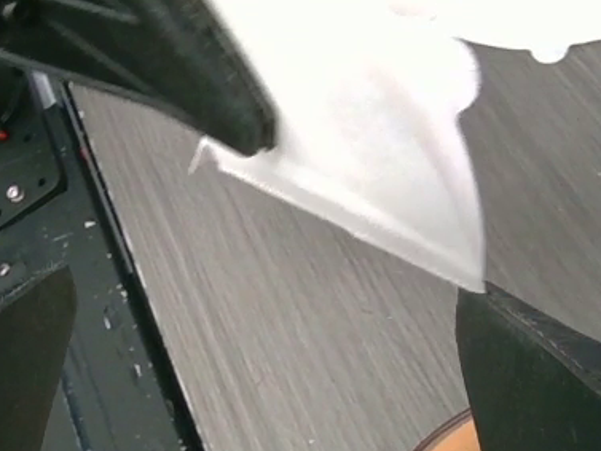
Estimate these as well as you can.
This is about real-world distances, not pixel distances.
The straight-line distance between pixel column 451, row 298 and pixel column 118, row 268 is 20.8 centimetres.
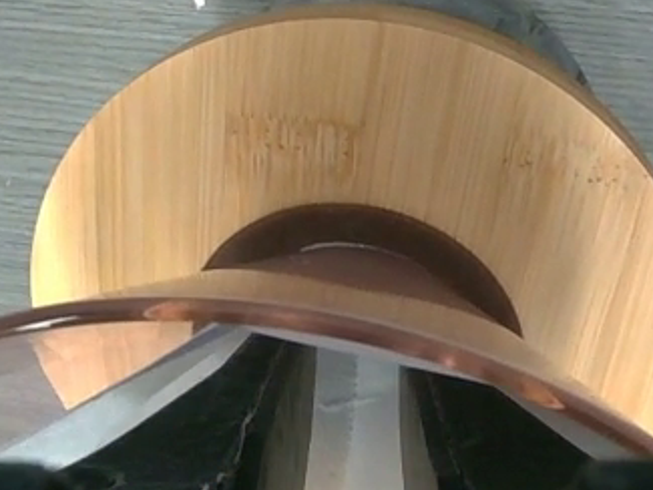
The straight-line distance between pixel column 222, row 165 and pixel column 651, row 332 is 7.6 centimetres.
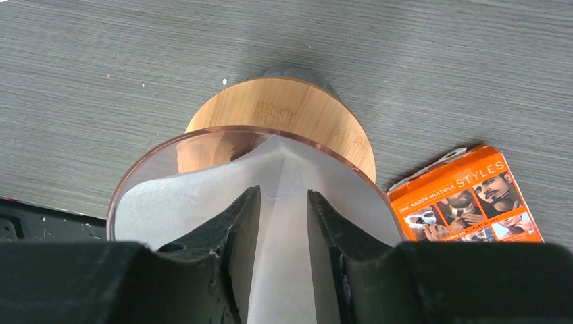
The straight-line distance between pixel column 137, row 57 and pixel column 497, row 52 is 30.7 centimetres.
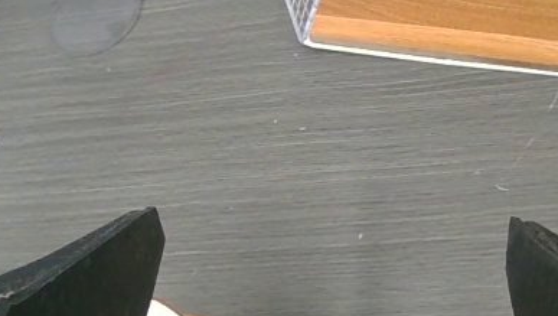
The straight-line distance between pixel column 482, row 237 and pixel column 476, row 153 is 5.8 centimetres.
